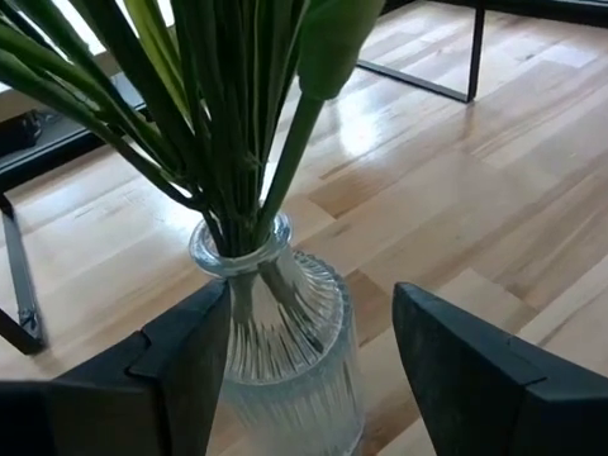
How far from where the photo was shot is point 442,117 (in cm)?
37.2

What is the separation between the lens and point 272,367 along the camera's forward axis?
0.120m

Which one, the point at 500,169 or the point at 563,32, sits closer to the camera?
the point at 500,169

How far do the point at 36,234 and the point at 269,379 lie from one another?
1.036 ft

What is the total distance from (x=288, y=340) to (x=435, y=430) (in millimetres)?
48

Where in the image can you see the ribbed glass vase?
[280,342]

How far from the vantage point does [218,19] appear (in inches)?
2.60

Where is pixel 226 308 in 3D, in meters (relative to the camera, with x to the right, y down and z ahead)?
(-0.019, 0.019, 0.098)

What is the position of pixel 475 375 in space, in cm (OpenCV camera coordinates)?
(2.9, 2.5, 7.0)

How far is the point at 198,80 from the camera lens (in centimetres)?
7.1

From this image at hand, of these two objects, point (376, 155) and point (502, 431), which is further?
point (376, 155)

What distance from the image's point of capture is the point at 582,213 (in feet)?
0.873

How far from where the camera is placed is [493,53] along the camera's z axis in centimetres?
44.0

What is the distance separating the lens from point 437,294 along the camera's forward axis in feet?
0.785

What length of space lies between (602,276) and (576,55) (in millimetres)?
283

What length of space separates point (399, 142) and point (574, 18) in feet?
0.925

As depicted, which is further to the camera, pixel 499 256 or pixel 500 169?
pixel 500 169

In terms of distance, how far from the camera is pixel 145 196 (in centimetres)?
35.6
